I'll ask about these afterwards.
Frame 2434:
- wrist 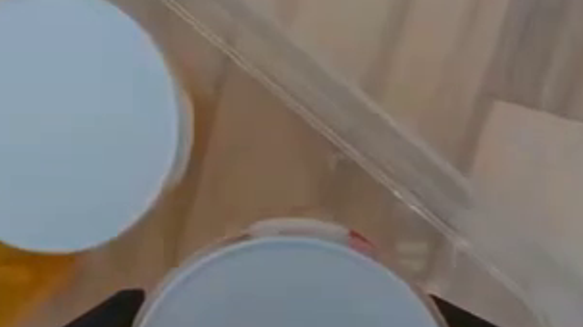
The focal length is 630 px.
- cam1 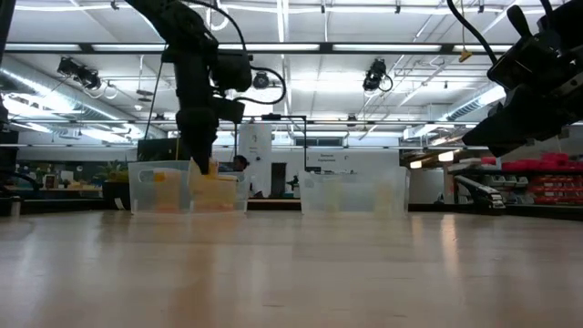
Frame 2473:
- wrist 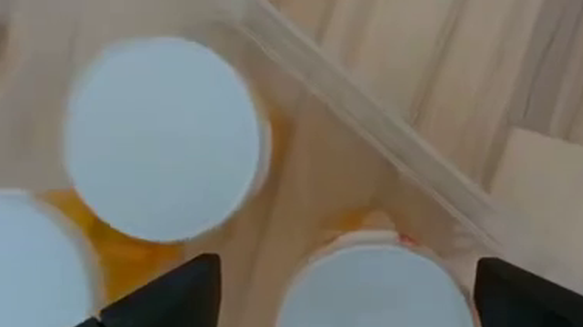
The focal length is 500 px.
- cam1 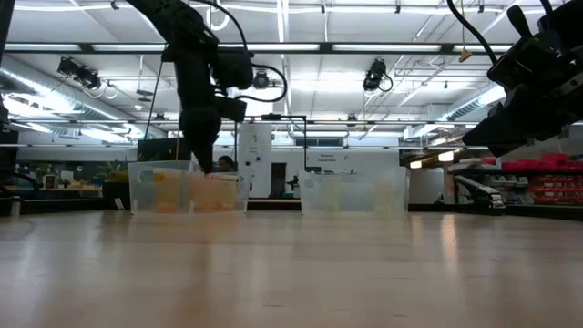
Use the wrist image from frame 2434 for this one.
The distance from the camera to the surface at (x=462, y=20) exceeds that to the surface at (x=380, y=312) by 9.3 cm.
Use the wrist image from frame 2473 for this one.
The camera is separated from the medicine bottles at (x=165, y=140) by 10.9 cm.
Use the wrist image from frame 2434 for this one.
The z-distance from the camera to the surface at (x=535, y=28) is 17.5 cm.
